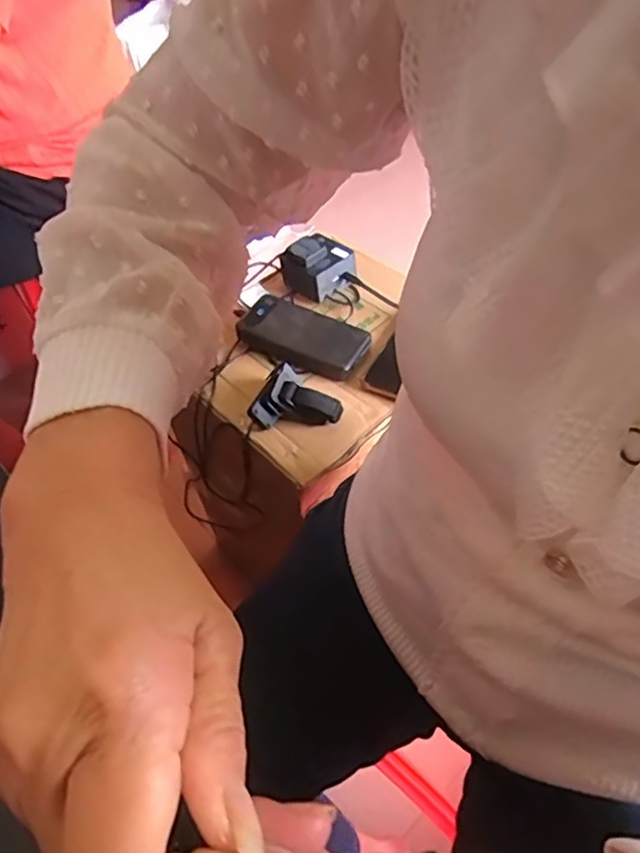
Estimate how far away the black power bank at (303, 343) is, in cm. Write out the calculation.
Endpoints: (243, 315), (361, 362)
True span ≈ 15.3 cm
Span in the image = sqrt((361 - 243)^2 + (362 - 315)^2) = 127 px
Focal length ≈ 590 px
Depth = focal length * true span / span in the image = 590 * 15.3 / 127 = 71.1 cm
